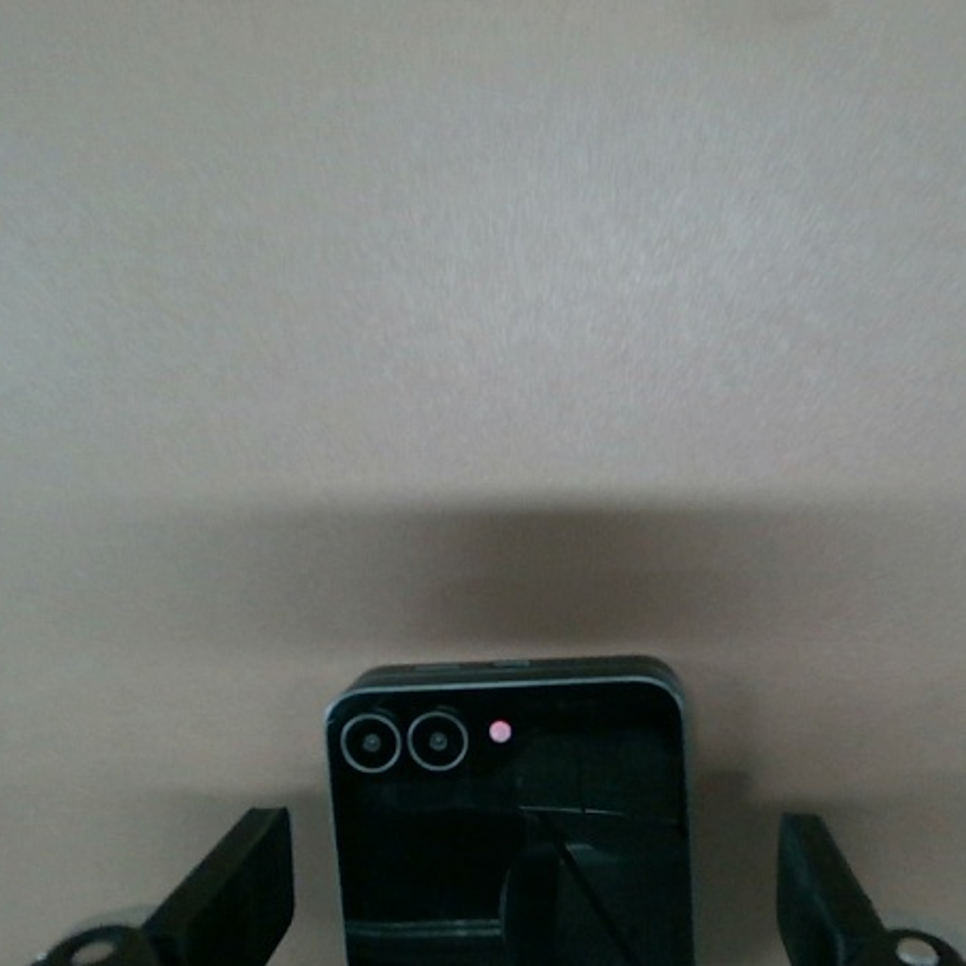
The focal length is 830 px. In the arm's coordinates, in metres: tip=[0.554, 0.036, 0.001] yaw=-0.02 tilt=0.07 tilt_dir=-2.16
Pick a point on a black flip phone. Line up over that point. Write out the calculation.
Black flip phone: pixel (509, 792)
Where the gripper would land: (537, 831)
Error right in the image: about -0.002 m
Error up in the image: about 0.018 m
Image right, in the arm's axes = (cos(yaw), sin(yaw)) = (cos(-0.02), sin(-0.02)) = (1.000, -0.020)
Image up, in the arm's axes = (-sin(yaw), cos(yaw)) = (0.020, 1.000)
Move = error right * image right + error up * image up = -0.002 * (1.000, -0.020) + 0.018 * (0.020, 1.000) = (-0.002, 0.018) m
Goal = tip + move = (0.554, 0.036) + (-0.002, 0.018) = (0.552, 0.054) m
Distance to move = sqrt((-0.002)^2 + 0.018^2) = 0.018 m
Lined up to begin with (within 0.02 m)? 0.018 < 0.02, so yes
